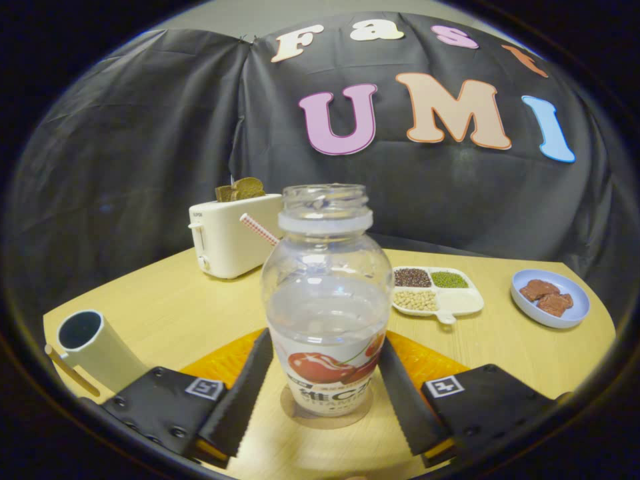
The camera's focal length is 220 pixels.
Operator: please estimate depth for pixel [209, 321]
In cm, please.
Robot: 28.0 cm
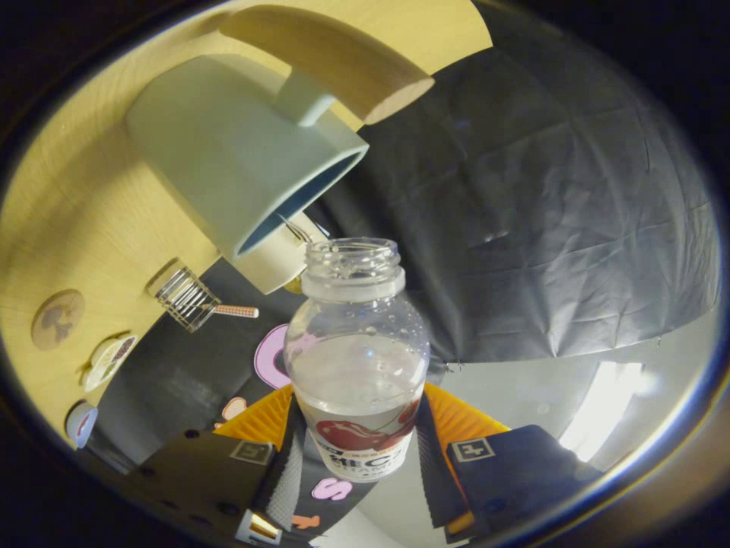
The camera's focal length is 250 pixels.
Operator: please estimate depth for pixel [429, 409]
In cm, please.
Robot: 10.1 cm
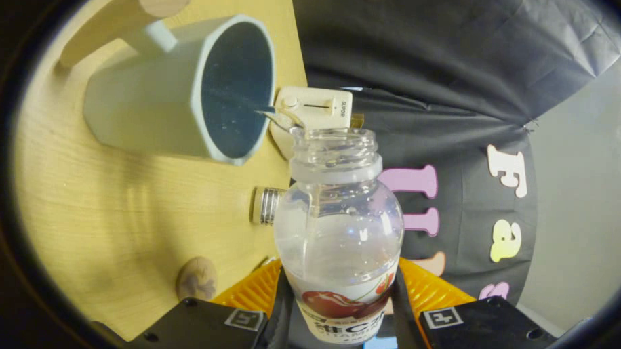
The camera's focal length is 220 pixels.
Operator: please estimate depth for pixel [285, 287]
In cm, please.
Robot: 10.8 cm
